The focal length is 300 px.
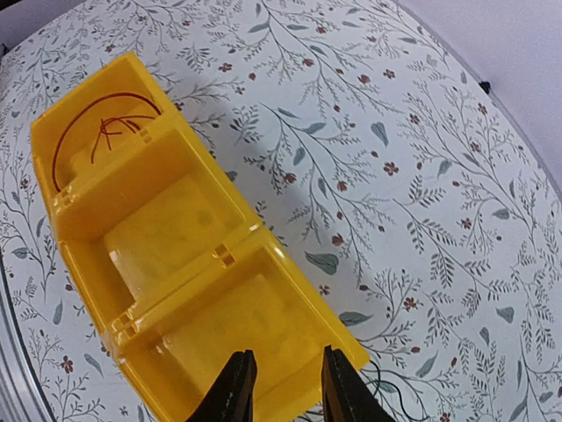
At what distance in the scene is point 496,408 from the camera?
225mm

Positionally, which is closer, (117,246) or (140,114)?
(117,246)

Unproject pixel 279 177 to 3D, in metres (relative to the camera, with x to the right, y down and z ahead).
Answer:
(-0.003, -0.032, 0.301)

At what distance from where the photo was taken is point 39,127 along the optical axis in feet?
0.784

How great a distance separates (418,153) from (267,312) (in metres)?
0.237

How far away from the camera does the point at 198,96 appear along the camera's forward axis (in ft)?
1.091

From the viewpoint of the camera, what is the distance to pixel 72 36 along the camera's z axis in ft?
1.253

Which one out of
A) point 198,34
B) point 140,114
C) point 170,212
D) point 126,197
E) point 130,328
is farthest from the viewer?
point 198,34

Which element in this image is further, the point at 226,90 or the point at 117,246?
the point at 226,90

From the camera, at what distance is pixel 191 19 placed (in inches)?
14.98

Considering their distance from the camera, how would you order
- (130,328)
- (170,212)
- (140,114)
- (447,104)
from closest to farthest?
(130,328) < (170,212) < (140,114) < (447,104)

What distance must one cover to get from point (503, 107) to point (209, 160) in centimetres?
42.6

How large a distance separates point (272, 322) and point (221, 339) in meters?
0.049

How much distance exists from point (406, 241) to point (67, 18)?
0.697 m

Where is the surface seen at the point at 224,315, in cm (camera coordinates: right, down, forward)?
(-5.2, 9.6, 25.7)

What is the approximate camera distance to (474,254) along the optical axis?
279 mm

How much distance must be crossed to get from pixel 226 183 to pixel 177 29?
31.6cm

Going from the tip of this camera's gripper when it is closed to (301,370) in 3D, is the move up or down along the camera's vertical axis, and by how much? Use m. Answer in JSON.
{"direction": "down", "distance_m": 0.089}

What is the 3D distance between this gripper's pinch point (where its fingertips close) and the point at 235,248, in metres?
0.114

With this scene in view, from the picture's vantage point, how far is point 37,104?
1.099 feet

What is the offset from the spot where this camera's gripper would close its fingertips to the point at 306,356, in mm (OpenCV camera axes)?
(20, 80, 153)

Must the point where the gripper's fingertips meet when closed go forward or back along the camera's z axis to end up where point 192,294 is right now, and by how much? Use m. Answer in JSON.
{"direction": "forward", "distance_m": 0.096}

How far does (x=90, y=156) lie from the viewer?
0.303 meters

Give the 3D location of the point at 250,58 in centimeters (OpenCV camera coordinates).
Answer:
(-4.1, -19.4, 35.3)

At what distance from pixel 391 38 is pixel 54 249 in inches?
20.73

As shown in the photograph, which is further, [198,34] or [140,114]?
[198,34]

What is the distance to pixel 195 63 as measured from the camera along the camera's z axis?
1.148 feet
